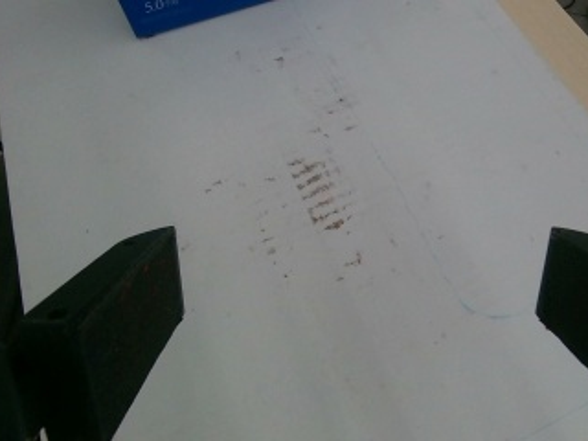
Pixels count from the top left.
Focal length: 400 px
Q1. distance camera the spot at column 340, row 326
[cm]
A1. 29.2 centimetres

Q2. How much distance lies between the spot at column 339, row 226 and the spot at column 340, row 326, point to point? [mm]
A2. 78 millimetres

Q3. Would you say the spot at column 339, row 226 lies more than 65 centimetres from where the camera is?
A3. no

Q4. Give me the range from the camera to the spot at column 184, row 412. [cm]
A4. 27.5 centimetres

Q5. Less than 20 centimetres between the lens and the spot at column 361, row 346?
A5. no

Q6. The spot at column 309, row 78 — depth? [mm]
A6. 382 millimetres

